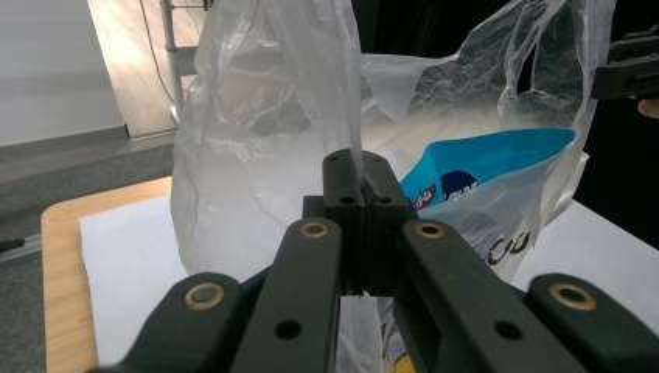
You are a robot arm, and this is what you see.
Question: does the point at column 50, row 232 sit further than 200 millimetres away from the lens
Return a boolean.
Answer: true

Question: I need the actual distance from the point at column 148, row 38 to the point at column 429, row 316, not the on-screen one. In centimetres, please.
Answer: 295.5

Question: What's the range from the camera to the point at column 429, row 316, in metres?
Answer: 0.073

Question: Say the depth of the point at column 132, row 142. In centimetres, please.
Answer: 161.8

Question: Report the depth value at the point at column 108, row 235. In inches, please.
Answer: 16.2

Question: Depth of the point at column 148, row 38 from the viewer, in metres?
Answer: 2.452

